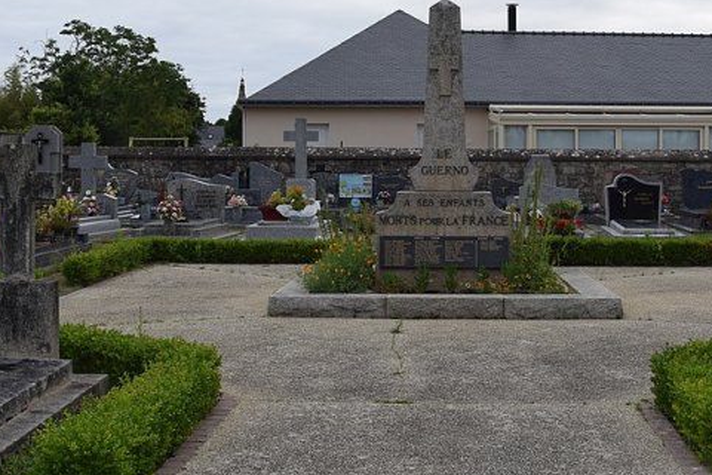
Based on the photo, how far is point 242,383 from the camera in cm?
793

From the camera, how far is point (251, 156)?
92.9ft

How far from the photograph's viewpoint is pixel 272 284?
13962 millimetres

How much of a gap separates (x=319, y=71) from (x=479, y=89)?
624 cm

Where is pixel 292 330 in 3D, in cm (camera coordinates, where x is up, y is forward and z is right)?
(-100, 1013, -68)

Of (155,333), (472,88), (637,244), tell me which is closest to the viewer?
(155,333)

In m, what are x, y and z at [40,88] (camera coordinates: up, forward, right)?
(8.92, 54.43, -18.61)

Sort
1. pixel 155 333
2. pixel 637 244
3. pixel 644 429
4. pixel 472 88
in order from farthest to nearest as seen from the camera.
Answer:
pixel 472 88 > pixel 637 244 > pixel 155 333 > pixel 644 429

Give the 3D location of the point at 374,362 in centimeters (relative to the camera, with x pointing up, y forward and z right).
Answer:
(-114, 851, 18)

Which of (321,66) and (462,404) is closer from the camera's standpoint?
(462,404)

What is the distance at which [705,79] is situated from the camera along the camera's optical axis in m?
34.4

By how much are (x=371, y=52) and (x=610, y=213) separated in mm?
17371

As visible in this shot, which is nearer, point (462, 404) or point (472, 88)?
point (462, 404)

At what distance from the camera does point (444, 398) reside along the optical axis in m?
7.28

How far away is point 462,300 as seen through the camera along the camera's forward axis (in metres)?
10.8

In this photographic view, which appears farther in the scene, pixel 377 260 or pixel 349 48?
pixel 349 48

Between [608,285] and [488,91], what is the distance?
2077 cm

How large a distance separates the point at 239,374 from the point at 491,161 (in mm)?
20069

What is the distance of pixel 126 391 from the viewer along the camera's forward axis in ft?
20.4

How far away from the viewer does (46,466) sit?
509 cm

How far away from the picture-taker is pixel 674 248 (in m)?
15.8

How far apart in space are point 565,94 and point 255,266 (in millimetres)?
20239

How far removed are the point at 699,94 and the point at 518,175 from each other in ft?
34.7
